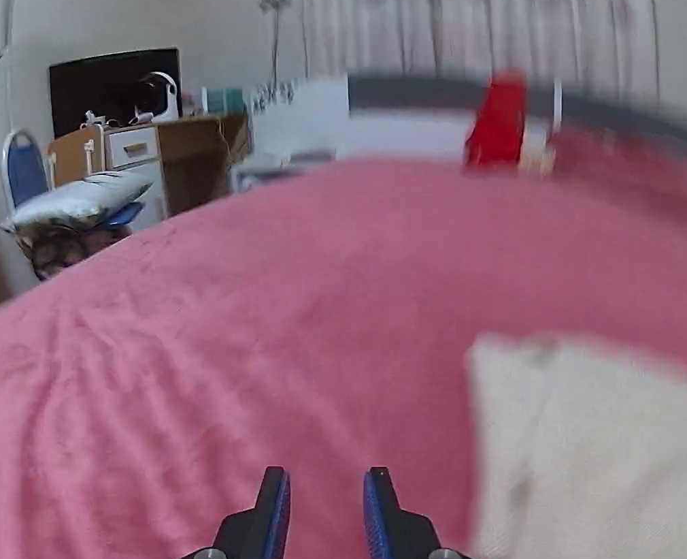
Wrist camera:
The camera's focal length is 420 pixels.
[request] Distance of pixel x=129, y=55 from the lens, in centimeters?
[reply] 160.1 cm
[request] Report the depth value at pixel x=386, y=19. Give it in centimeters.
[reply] 153.6 cm
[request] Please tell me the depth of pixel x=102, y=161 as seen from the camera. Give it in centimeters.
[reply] 150.7 cm
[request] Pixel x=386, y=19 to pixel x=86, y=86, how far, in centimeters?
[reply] 132.8 cm
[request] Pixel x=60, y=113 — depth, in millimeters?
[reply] 1462 mm
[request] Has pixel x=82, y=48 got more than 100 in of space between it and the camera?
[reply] no
